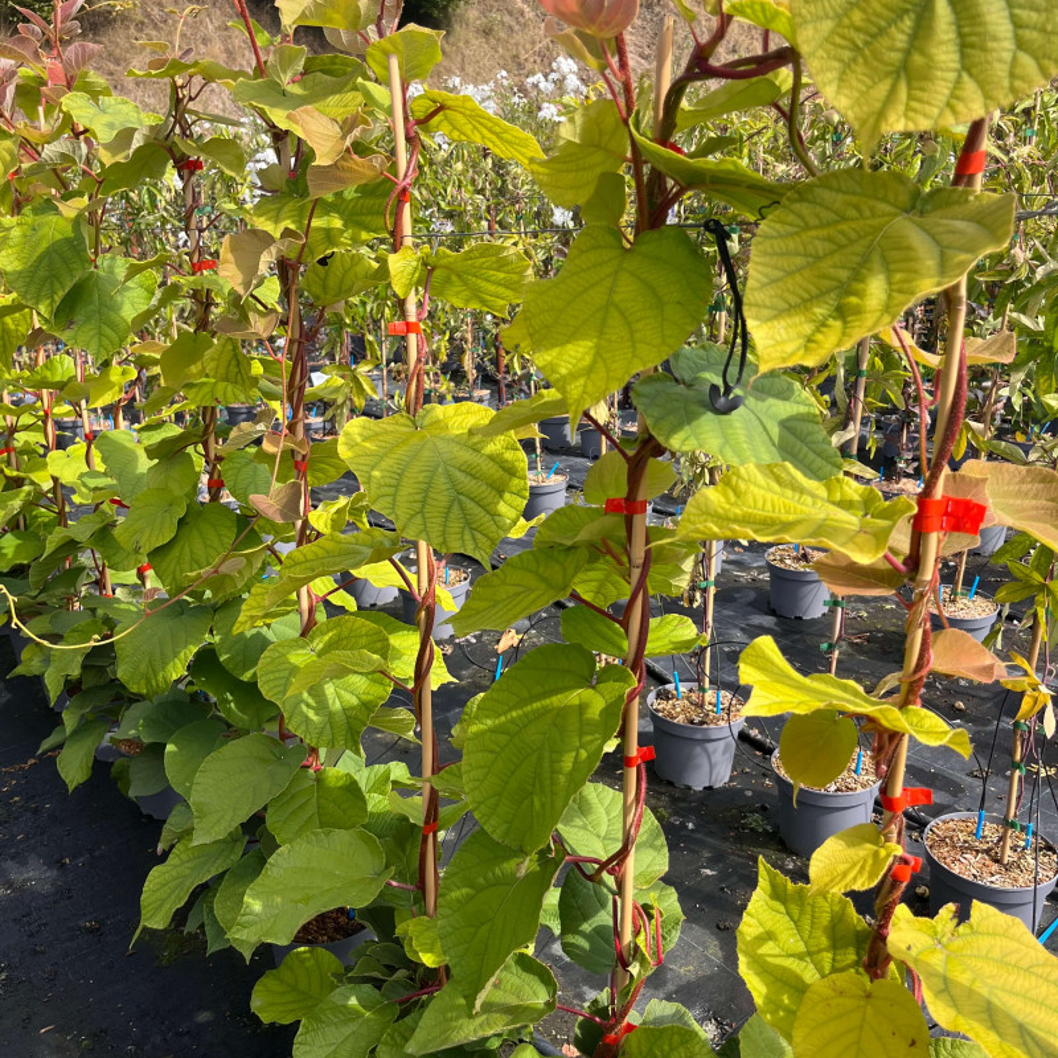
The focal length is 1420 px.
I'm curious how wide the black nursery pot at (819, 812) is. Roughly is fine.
~0.2 metres

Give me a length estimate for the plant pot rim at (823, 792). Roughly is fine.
~0.2 metres

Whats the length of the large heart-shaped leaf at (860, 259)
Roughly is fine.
~0.2 metres

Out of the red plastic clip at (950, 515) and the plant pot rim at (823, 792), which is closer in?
the red plastic clip

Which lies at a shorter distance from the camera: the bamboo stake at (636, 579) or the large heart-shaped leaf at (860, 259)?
the large heart-shaped leaf

